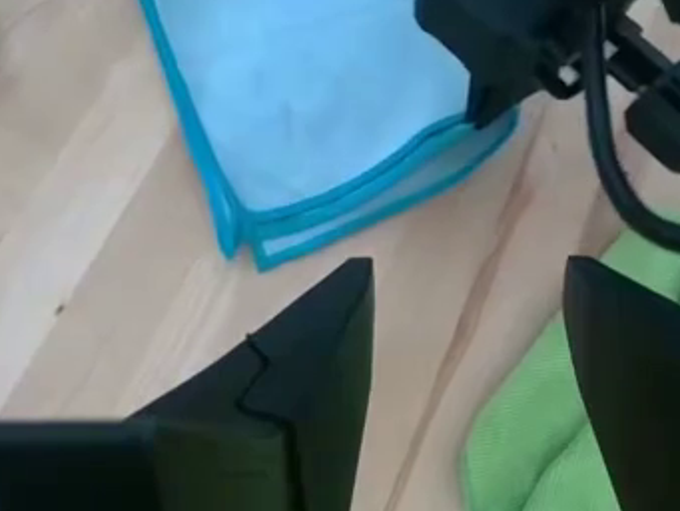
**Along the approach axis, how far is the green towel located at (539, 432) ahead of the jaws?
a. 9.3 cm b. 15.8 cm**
b

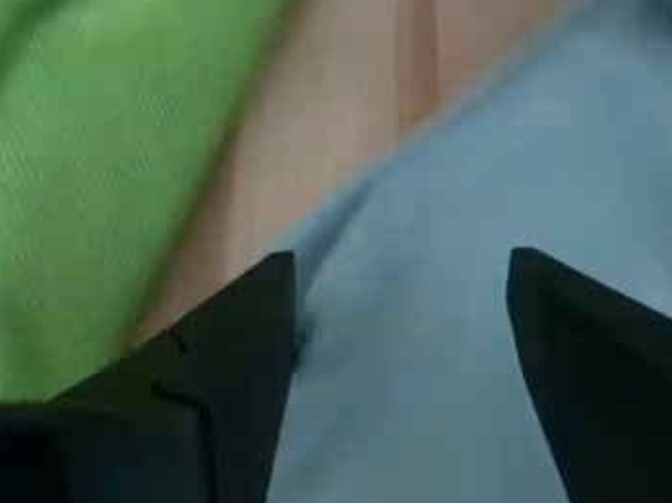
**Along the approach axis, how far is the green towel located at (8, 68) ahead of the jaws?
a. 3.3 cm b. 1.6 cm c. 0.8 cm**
a

